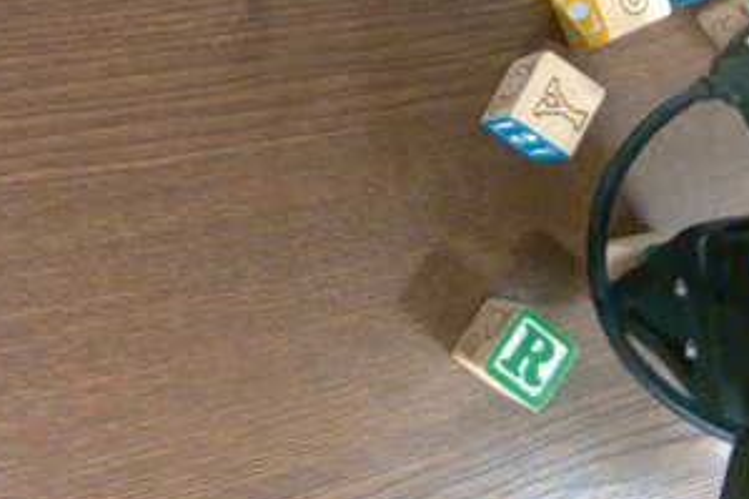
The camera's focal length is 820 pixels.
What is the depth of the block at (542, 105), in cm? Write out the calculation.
Actual size ≈ 3.7 cm
Opposite edges: (504, 80), (584, 133)
Apparent size = sqrt((584 - 504)^2 + (133 - 80)^2) = 96 px
Distance = focal length * actual size / apparent size = 820 * 3.7 / 96 = 31.6 cm
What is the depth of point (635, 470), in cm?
34.9
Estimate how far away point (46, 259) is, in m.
0.30
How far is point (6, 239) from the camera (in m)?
0.30
